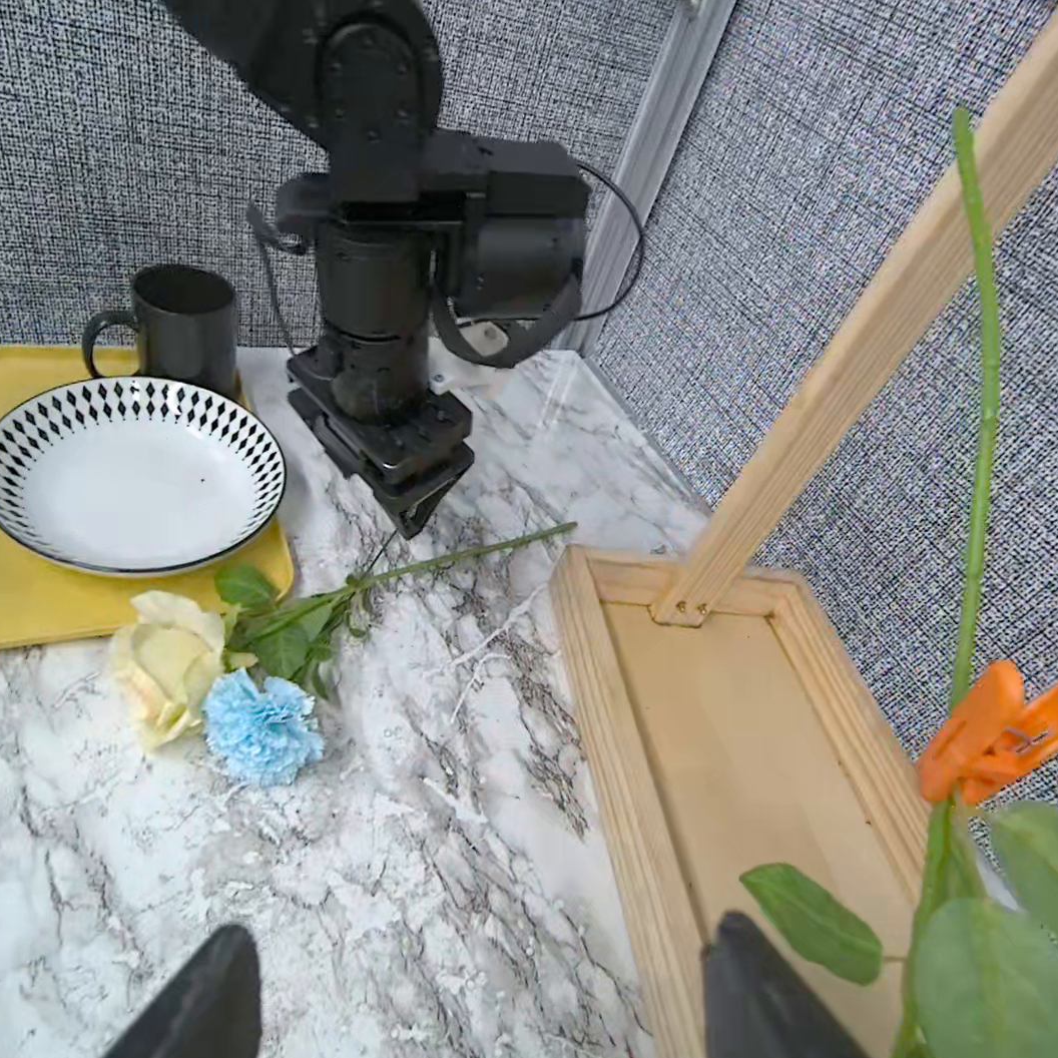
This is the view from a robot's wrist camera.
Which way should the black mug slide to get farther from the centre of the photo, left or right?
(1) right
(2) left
(2) left
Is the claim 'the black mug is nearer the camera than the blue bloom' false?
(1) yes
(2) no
(1) yes
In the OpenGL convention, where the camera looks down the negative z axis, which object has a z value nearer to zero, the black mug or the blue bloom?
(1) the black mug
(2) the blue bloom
(2) the blue bloom
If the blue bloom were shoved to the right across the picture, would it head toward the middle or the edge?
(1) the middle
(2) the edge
(1) the middle
